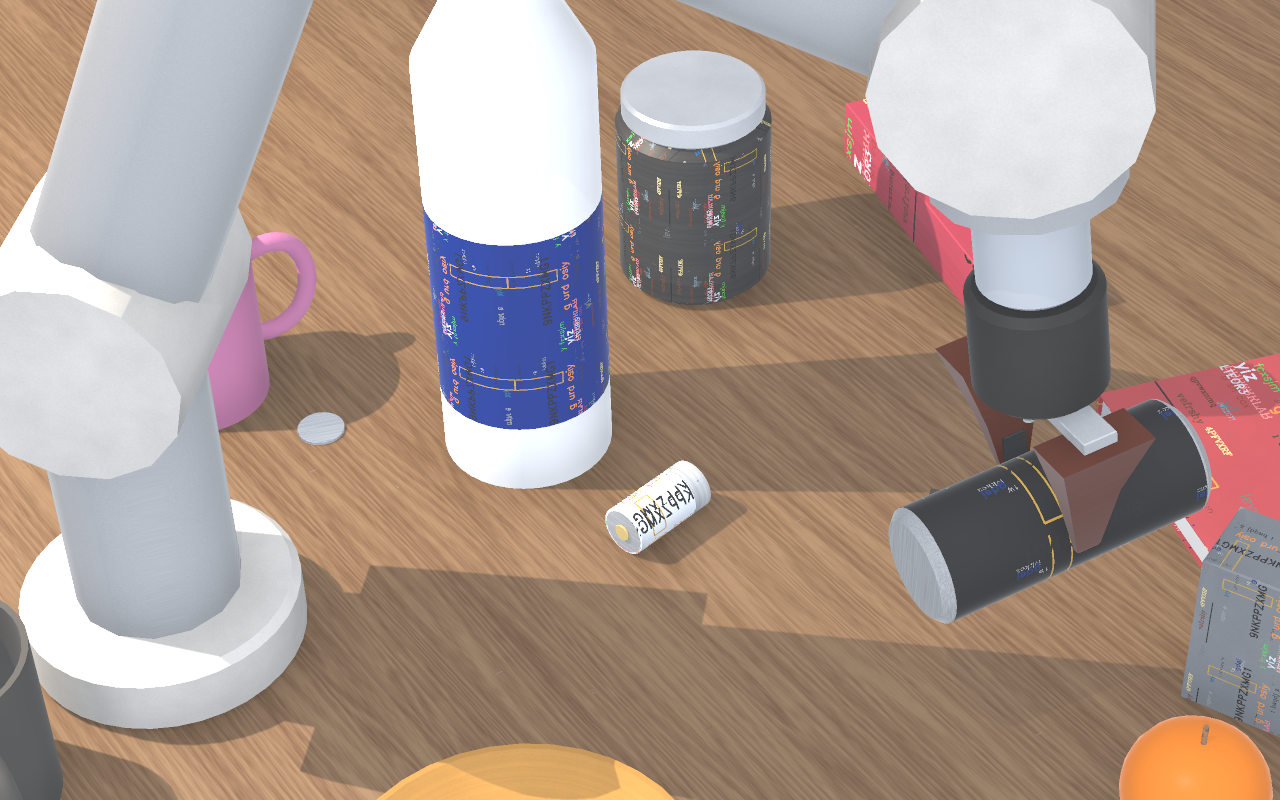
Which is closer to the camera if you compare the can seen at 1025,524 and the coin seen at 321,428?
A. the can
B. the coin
A
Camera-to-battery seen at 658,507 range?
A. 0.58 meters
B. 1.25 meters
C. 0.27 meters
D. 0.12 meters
B
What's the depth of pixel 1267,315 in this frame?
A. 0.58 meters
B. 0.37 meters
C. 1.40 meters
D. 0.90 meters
C
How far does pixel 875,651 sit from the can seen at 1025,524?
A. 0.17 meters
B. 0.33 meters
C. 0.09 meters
A
